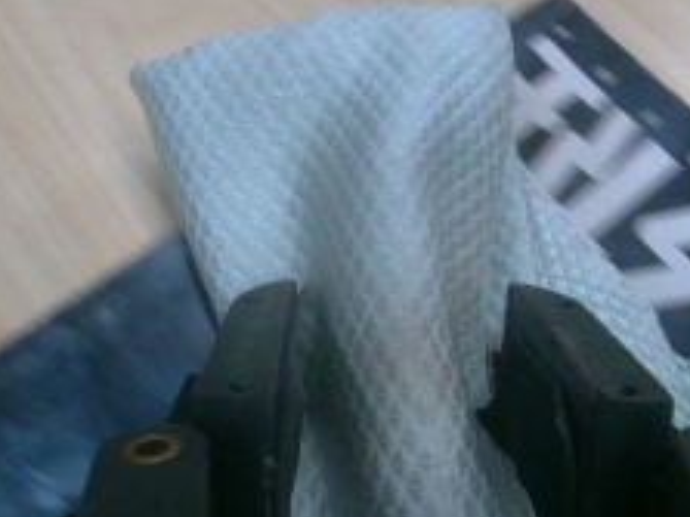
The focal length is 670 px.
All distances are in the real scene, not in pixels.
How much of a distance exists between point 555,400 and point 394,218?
3.0cm

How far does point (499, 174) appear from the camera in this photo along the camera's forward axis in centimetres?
9.7

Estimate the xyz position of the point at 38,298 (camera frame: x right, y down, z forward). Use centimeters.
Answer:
(-5.6, 0.7, 12.1)

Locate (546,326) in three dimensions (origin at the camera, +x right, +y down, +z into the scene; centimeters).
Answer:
(2.5, 0.8, 8.2)

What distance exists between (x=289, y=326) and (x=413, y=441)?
0.068 ft

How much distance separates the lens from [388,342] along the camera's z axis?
0.276 ft

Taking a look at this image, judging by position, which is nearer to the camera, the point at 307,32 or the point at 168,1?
the point at 307,32

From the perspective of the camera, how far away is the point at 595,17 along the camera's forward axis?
0.533ft

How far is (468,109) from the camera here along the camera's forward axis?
3.73 inches

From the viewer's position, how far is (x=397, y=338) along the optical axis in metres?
0.084

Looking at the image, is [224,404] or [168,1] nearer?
[224,404]

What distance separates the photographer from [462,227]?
92 millimetres

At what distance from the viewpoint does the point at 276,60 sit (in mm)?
101

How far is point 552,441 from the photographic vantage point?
0.244 ft

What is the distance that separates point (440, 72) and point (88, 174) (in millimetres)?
73

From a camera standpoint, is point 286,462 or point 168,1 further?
point 168,1

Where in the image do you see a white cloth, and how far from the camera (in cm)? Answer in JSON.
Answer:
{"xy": [366, 187], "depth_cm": 8.9}

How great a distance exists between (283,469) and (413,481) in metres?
0.017
